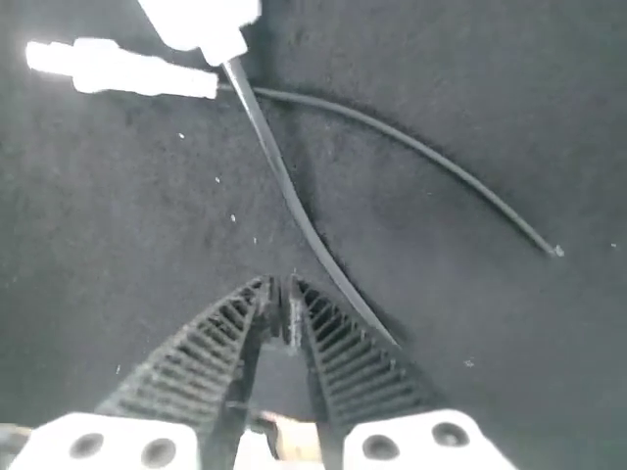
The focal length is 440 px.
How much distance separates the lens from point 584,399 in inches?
7.54

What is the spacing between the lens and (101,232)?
16.9cm

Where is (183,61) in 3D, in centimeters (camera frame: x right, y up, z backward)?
(-4.0, 5.4, -14.6)

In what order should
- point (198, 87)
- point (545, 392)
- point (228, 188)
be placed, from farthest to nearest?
point (545, 392) → point (228, 188) → point (198, 87)

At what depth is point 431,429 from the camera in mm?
75

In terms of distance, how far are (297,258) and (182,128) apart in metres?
0.063

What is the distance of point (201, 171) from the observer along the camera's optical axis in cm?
15.8

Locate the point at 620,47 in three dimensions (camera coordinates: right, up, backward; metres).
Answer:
(0.098, 0.057, -0.139)

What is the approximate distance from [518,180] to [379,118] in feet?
0.177

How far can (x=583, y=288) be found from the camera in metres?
0.171

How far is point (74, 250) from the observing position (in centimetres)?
17.2

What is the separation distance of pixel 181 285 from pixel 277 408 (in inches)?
2.79

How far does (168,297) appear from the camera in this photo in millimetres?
178

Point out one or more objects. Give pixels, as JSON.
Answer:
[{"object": "black cord", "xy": [283, 186]}]

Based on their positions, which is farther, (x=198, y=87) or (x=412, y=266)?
(x=412, y=266)

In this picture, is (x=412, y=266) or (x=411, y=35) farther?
(x=412, y=266)

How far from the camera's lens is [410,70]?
14.3cm

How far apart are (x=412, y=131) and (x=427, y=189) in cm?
2.2
